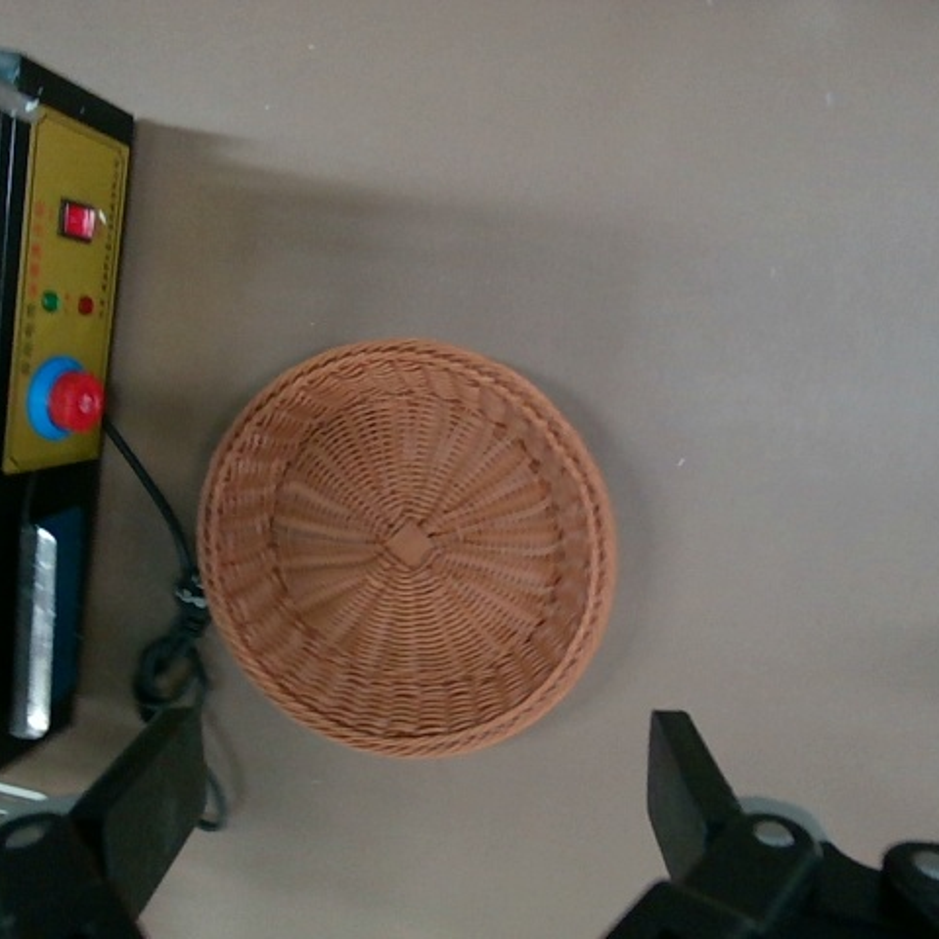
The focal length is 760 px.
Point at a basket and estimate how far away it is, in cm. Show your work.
Location: (407, 527)
Edge pixels: (200, 548), (615, 548)
Apparent size = 615 - 200 = 415 px
Actual size ≈ 28.9 cm
Depth = focal length * actual size / apparent size = 760 * 28.9 / 415 = 52.9 cm
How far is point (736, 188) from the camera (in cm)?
50.6
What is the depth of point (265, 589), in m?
0.567
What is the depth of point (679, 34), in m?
0.498
